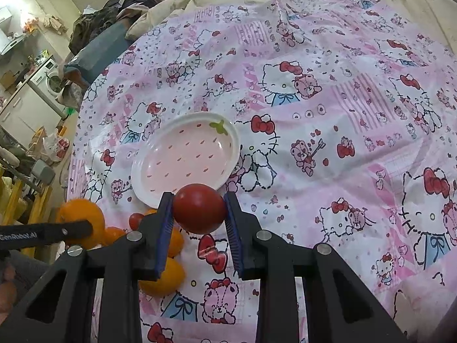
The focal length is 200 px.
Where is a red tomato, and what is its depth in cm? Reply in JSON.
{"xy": [199, 207], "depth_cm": 9.7}
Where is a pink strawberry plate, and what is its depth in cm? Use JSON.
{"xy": [197, 148], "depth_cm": 36.5}
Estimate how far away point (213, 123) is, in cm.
36.5
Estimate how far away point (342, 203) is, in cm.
19.7
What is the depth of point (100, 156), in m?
0.42
